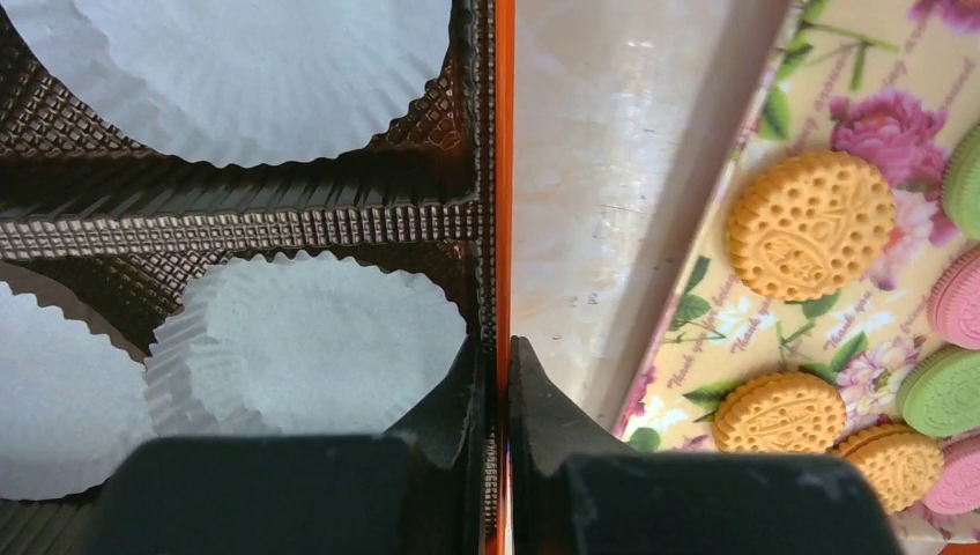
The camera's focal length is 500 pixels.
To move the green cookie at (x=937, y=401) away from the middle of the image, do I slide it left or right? Right
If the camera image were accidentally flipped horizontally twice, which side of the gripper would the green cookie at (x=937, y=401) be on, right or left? Right
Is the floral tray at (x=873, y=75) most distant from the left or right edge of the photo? Left
